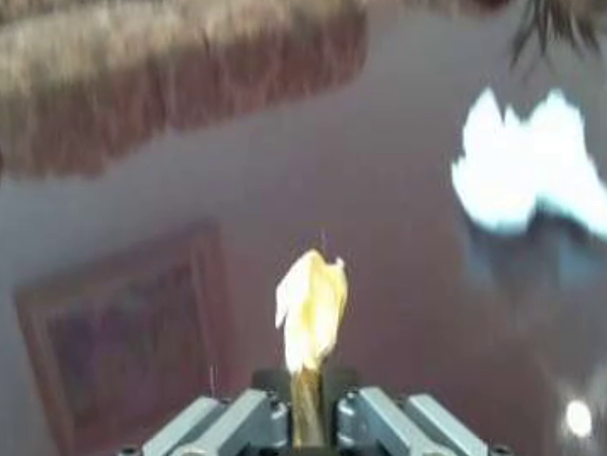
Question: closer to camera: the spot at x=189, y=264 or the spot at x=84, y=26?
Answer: Should be the spot at x=189, y=264.

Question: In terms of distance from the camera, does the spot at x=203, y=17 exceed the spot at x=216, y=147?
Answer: Yep

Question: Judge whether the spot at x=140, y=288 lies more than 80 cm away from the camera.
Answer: Nope

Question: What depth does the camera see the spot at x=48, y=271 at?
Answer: I'd estimate 37.1 cm.

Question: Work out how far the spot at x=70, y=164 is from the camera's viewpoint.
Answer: 51.2 cm or so.

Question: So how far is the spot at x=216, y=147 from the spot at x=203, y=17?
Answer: Roughly 77.7 cm in a straight line.

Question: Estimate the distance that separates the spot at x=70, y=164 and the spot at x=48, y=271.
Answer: Close to 16.4 cm.

